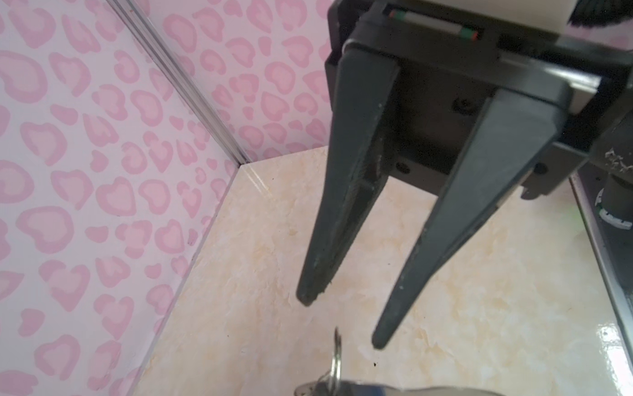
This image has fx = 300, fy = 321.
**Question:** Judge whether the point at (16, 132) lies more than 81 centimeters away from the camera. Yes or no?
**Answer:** no

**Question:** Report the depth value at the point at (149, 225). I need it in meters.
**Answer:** about 0.651 meters

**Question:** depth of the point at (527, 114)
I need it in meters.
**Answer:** about 0.085 meters

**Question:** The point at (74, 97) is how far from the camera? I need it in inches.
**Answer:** about 22.5 inches

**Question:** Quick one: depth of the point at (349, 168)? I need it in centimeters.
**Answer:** about 9.8 centimeters

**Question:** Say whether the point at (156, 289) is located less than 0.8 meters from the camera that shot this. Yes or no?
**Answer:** yes

